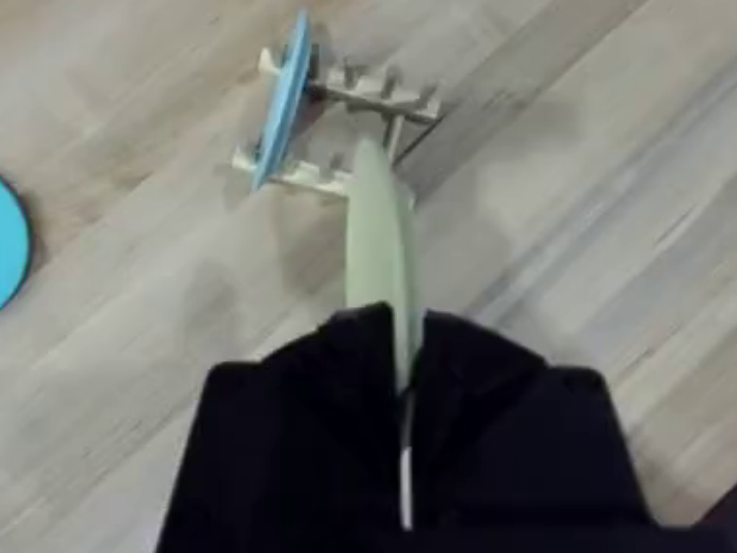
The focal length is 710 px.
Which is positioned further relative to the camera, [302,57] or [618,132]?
[618,132]

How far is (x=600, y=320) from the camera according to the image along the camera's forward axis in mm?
509

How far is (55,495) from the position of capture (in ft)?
1.604

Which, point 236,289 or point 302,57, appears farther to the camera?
point 236,289

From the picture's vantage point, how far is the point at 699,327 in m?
0.513

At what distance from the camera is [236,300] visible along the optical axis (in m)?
0.495

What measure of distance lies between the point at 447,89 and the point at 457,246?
0.112 metres

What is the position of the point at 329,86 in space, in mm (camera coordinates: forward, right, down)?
(483, -26, -130)

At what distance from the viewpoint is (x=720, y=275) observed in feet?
1.686

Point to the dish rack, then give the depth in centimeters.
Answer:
(360, 115), 49.9 centimeters

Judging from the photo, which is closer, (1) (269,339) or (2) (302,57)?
(2) (302,57)

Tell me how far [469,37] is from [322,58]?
0.348 feet

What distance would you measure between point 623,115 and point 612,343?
0.167 metres

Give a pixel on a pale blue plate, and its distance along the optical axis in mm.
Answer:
(283, 99), 382 mm

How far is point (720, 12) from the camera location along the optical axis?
514 millimetres

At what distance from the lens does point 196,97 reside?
0.493 metres

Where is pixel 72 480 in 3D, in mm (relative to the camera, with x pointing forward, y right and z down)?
(490, -201, 139)

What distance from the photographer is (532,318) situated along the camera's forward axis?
507mm

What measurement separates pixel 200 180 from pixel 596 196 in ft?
0.926

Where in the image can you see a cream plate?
(380, 248)
